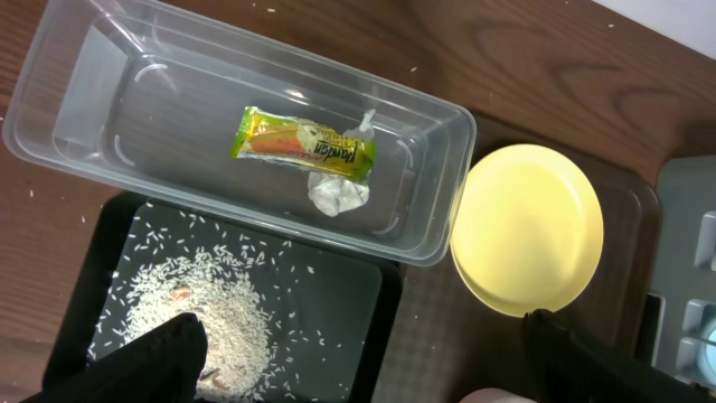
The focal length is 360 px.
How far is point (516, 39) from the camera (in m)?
0.43
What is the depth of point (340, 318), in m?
0.37
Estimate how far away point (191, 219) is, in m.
0.35
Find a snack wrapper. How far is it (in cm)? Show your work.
Location: (276, 139)
Edges: (239, 130), (373, 158)
Span in pixels = sqrt((373 - 239)**2 + (158 - 130)**2) = 137 px
Physical span ~ 13.3 cm
Distance = focal length * physical span / span in pixels = 360 * 13.3 / 137 = 34.9 cm
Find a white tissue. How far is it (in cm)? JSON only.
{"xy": [337, 195], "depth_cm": 34.2}
